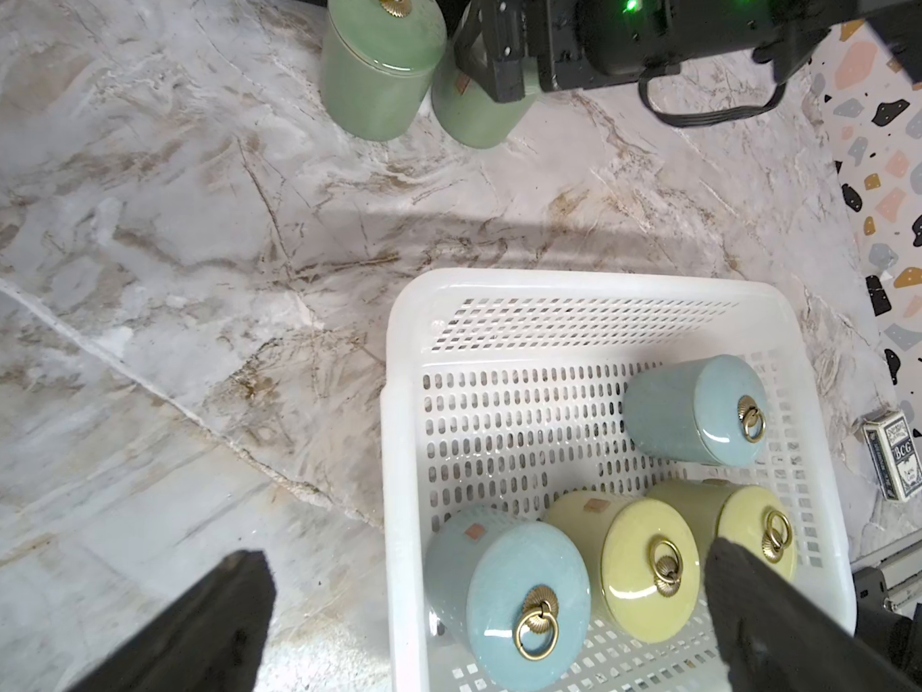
How far in the gripper's pointing direction does the white basket at (403, 453) lie beyond the fingertips?
(a) 19.2 cm
(b) 11.2 cm
Answer:
(b) 11.2 cm
left or right to line up w/ the white basket at (403, 453)?
(a) left
(b) right
Answer:
(a) left
